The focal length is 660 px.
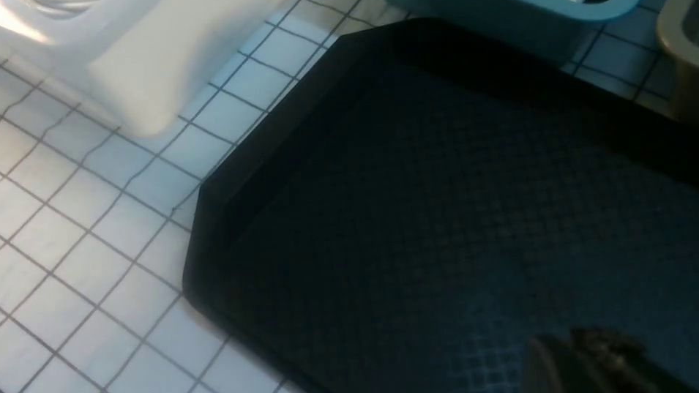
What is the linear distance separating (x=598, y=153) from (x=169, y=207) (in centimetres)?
31.7

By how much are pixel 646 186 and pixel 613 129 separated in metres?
0.051

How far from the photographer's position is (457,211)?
0.472m

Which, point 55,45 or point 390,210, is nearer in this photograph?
point 55,45

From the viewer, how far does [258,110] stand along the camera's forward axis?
1.761 feet

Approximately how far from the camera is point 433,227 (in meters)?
0.468

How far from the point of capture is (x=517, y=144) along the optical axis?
49.6cm

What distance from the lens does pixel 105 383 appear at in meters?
0.432

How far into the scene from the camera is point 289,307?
1.462 ft

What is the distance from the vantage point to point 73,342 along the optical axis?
17.64 inches

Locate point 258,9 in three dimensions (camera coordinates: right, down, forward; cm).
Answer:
(-7.6, -15.7, 56.0)

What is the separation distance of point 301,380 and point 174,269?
12.5 centimetres

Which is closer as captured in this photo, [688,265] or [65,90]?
[688,265]

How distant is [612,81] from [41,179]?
17.86 inches

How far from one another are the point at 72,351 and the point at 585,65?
44.0 cm

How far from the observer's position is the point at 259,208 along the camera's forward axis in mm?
484

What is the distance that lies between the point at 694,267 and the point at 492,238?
0.127m

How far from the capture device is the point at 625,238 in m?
0.452

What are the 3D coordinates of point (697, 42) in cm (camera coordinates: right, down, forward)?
(25.6, -11.3, 50.4)

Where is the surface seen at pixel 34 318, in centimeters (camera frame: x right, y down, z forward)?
(-22.1, 8.6, 46.0)
